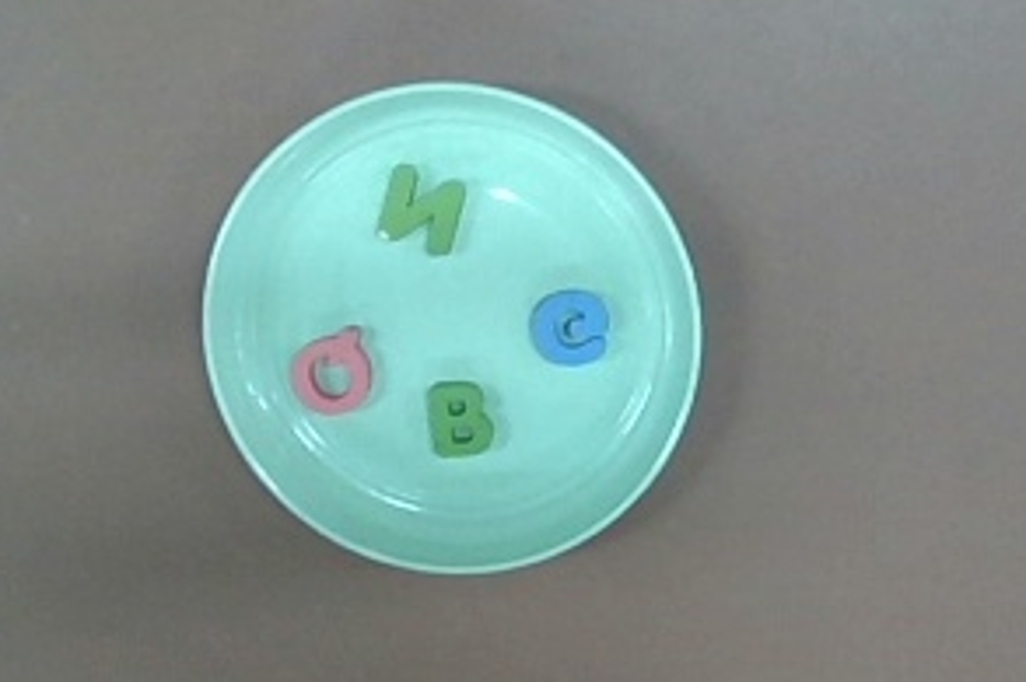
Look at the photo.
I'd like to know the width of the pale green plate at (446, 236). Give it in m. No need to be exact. 0.20 m
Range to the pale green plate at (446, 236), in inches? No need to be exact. 22 in
